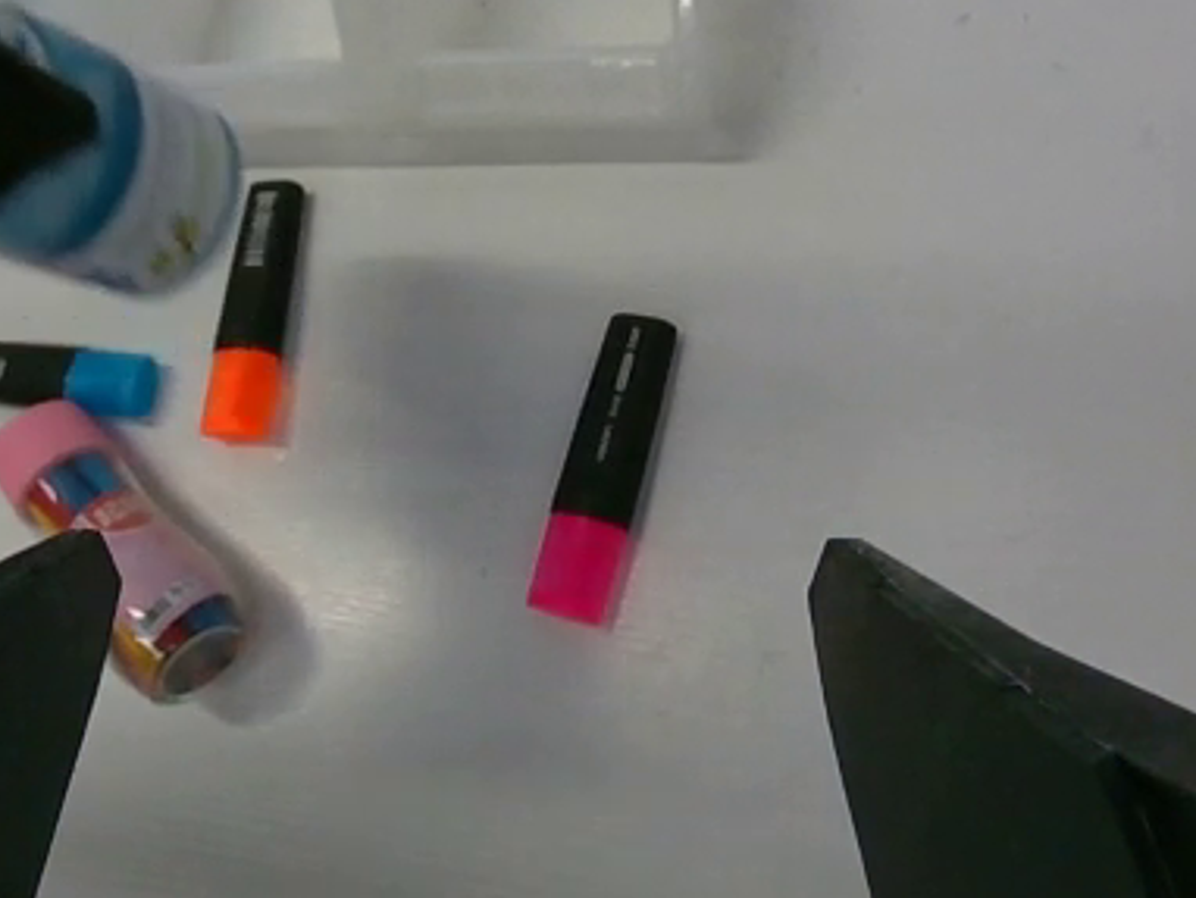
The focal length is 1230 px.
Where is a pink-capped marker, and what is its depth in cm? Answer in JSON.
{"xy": [602, 461], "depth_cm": 40.2}
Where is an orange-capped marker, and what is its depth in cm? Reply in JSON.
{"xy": [252, 314], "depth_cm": 46.2}
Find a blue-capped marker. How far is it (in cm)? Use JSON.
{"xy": [48, 373], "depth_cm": 48.4}
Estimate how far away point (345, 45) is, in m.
0.437
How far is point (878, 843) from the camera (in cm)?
12.2
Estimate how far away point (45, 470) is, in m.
0.442
